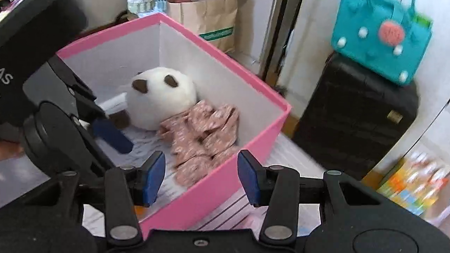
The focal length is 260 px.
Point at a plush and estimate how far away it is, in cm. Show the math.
Position in the image: (162, 102)
Edges: (128, 115), (187, 75)
Size in pixels = √((187 - 128)² + (115 - 75)²) = 71 px
True size ≈ 8.3 cm
Depth = focal length × true size / size in pixels = 260 × 8.3 / 71 = 30.4 cm
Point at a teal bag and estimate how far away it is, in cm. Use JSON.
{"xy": [383, 38], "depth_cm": 59.1}
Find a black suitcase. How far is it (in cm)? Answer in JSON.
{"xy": [358, 118], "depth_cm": 73.1}
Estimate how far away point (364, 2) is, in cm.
58.8
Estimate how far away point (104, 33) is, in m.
0.281
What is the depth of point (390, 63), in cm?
62.4
